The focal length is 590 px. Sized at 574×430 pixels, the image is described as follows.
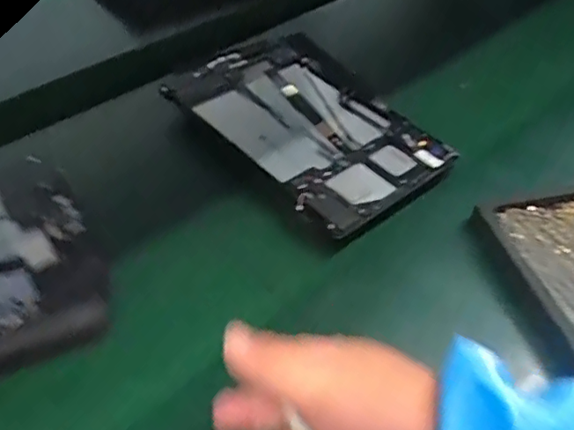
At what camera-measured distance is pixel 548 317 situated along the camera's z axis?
393 mm

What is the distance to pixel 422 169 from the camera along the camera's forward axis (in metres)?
0.48

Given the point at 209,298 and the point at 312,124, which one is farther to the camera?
the point at 312,124

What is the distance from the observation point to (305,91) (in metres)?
0.56

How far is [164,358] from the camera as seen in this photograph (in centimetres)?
36.9

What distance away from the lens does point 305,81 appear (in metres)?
0.56

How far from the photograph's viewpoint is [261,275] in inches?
17.01

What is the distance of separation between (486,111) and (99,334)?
2.001 ft

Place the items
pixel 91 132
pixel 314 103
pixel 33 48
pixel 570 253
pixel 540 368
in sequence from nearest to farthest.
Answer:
pixel 540 368 → pixel 570 253 → pixel 91 132 → pixel 314 103 → pixel 33 48

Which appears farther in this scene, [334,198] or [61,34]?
[61,34]

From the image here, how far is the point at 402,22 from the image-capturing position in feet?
3.53

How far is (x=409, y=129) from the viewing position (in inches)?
20.12

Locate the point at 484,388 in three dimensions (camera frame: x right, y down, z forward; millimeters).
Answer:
(74, 64, 219)

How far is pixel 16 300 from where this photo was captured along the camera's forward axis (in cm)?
37.6

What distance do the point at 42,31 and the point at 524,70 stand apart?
686mm

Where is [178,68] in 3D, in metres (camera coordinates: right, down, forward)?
(-0.104, -0.140, 0.561)

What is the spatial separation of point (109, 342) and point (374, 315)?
0.19 meters

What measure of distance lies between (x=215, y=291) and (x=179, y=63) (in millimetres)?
247

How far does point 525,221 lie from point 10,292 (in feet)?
1.22

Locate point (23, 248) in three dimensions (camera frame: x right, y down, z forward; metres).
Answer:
(-0.181, 0.023, 0.404)

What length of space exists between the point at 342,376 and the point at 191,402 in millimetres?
128

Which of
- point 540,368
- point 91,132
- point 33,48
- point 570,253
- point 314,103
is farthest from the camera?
point 33,48

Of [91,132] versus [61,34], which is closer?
[91,132]
